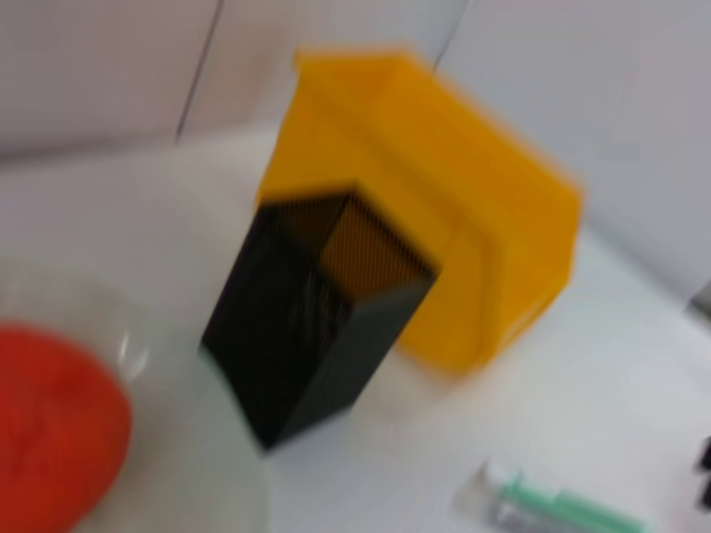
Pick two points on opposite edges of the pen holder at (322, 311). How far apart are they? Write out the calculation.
Physical span ≈ 9.7 cm
Opposite edges: (231, 269), (377, 366)
Span in the image = √((377 - 231)² + (366 - 269)²) = 175 px
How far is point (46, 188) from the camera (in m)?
0.424
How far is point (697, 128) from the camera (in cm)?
70.5
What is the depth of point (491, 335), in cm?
40.6
